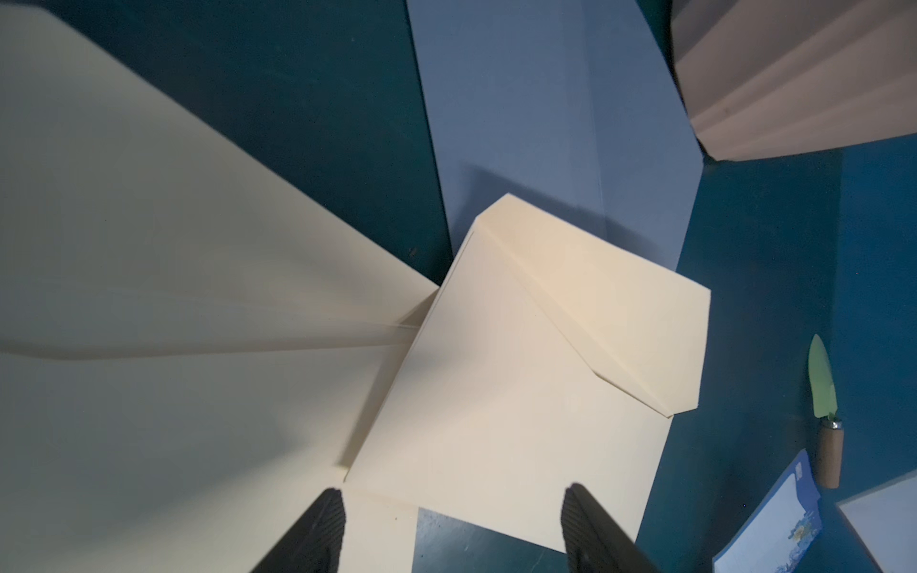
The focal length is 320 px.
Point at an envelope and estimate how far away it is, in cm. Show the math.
Position in the image: (521, 387)
Opposite edges: (482, 526), (615, 246)
Size in the image = √((615 - 482)² + (526 - 246)²) = 310 px
True size ≈ 13.9 cm
Distance from the camera = focal length · true size / size in the image = 320 · 13.9 / 310 = 14.3 cm
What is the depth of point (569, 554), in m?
0.09
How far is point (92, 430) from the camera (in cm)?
8.5
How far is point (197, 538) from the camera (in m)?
0.10
